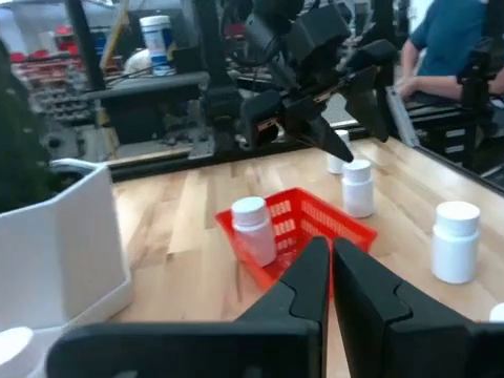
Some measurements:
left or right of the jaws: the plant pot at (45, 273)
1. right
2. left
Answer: 2. left
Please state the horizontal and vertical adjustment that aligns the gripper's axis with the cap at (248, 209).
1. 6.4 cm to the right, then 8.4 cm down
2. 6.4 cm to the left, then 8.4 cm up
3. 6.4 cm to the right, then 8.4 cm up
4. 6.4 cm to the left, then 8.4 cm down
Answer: 4. 6.4 cm to the left, then 8.4 cm down
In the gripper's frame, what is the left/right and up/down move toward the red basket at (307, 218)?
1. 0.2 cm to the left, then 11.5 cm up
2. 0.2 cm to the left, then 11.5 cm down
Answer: 2. 0.2 cm to the left, then 11.5 cm down
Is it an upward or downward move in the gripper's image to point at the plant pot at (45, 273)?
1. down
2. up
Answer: 1. down
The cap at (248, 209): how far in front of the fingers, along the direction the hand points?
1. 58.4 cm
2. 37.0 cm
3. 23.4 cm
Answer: 3. 23.4 cm
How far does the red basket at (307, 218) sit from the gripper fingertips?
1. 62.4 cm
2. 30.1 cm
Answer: 2. 30.1 cm
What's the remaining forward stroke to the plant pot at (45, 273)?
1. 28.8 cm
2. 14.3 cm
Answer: 2. 14.3 cm
